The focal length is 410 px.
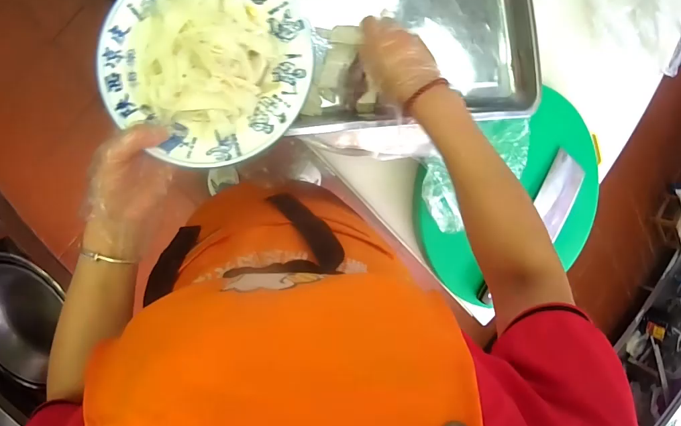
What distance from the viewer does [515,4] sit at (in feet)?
1.777

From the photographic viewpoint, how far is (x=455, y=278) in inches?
26.39

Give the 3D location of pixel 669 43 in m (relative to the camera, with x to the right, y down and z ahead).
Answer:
(0.890, -0.401, 0.763)

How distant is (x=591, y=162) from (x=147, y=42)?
30.38 inches

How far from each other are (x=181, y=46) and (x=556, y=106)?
62.8 cm

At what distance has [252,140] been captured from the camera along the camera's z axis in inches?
14.76

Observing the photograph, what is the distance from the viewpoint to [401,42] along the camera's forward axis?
428mm

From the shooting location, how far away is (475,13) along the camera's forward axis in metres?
0.557

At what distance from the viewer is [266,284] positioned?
0.898 feet

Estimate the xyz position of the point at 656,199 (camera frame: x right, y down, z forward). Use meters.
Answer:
(1.702, -0.003, 1.737)

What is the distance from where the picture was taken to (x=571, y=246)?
2.414 feet

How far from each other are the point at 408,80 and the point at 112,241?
350 millimetres

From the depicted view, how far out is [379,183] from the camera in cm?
67.0

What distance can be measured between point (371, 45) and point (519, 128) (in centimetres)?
27.4

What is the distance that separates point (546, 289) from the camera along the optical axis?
14.42 inches

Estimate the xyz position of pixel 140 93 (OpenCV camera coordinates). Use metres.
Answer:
(-0.186, -0.107, 0.340)
